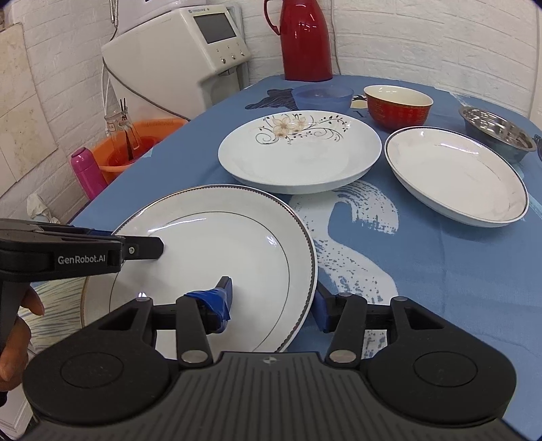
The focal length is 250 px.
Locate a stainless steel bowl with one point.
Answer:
(496, 134)

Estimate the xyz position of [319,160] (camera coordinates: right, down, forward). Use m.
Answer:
(0.057, -0.069, 0.282)

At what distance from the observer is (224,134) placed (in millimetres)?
383

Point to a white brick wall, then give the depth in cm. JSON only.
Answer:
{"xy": [423, 44], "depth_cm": 48.7}

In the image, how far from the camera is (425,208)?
210 millimetres

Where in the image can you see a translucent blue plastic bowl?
[322,97]

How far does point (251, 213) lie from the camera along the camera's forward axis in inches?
7.19

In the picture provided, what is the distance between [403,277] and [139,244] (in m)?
0.189

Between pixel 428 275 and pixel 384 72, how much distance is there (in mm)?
690

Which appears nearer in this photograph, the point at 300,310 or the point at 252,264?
the point at 300,310

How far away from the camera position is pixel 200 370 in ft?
0.168

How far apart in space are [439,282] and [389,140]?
0.541 ft

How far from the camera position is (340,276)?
0.575 feet

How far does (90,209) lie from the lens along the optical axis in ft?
0.951

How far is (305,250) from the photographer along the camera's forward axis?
0.483 feet

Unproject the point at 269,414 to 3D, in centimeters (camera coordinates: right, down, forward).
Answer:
(0.0, 3.8, 4.0)

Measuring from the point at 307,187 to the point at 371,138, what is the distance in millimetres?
122

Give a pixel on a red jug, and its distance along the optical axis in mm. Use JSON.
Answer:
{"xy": [307, 41], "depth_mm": 540}

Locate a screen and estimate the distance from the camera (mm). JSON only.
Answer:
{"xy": [214, 28], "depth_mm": 554}

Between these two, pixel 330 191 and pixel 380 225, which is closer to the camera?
pixel 380 225

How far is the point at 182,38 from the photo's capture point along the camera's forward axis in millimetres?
509

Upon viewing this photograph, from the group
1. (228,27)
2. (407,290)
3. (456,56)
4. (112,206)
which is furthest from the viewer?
(228,27)
